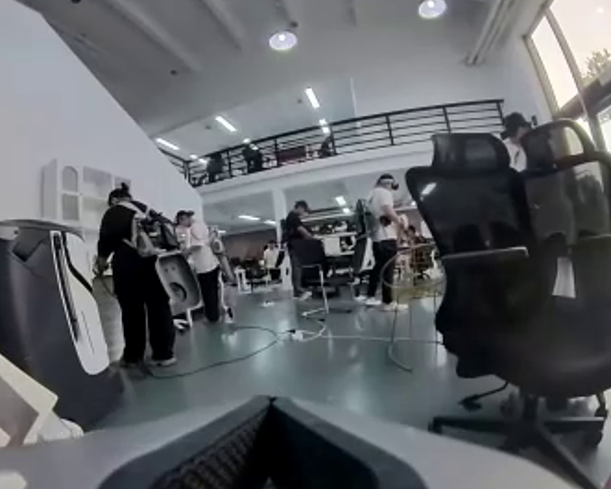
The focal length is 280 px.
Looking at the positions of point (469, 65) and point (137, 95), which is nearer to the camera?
point (469, 65)

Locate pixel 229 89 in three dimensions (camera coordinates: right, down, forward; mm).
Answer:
(-1699, -3669, 5951)

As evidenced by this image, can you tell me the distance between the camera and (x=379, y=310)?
10.829 ft

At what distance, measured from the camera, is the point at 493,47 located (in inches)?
176.73

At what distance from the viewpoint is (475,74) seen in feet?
16.24

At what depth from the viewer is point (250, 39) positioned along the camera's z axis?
5330mm

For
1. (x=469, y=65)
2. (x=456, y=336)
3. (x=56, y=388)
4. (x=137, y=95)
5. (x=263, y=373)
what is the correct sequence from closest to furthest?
(x=456, y=336)
(x=56, y=388)
(x=263, y=373)
(x=469, y=65)
(x=137, y=95)

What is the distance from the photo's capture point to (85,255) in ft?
4.11

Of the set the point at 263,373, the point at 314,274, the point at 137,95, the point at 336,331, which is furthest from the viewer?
the point at 137,95

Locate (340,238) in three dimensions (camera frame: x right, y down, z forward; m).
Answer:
(0.553, -0.089, 4.382)

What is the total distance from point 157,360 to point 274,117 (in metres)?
6.34

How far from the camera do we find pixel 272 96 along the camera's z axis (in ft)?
20.54

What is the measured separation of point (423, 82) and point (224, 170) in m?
4.89

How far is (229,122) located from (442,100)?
4984 millimetres

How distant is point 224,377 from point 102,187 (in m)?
2.33

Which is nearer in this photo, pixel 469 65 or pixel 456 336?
pixel 456 336

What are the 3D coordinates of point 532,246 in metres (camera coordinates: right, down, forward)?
(0.861, -0.004, 0.918)

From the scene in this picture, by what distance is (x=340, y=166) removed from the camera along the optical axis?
5.68 meters

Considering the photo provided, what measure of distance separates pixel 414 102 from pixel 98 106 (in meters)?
5.59

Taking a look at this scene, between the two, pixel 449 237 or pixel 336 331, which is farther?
pixel 336 331

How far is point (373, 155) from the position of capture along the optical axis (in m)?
5.47

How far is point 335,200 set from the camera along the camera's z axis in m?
6.49

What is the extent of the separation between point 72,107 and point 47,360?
2.75 m
